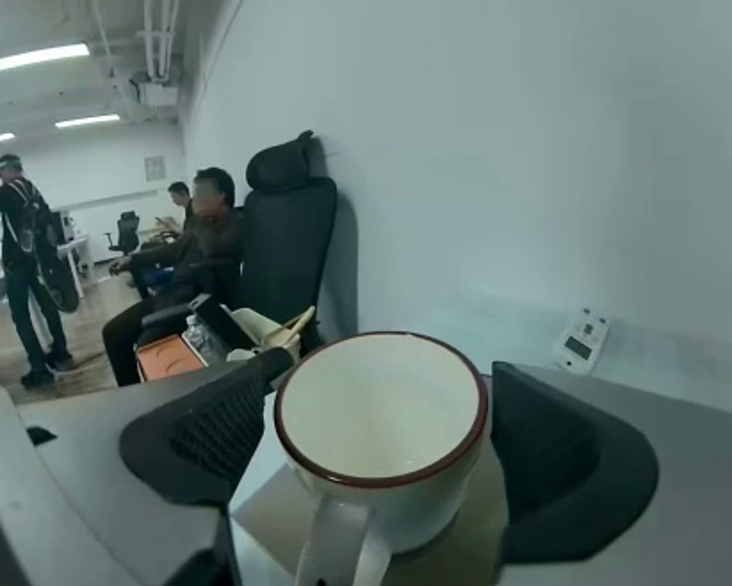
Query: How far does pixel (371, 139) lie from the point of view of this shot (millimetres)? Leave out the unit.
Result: 535
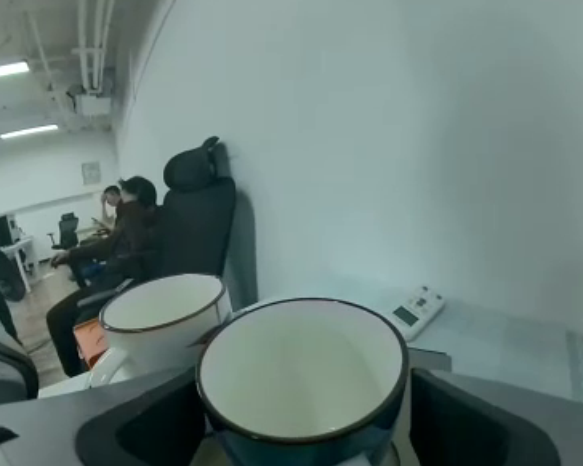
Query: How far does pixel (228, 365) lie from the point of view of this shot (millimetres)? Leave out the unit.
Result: 98
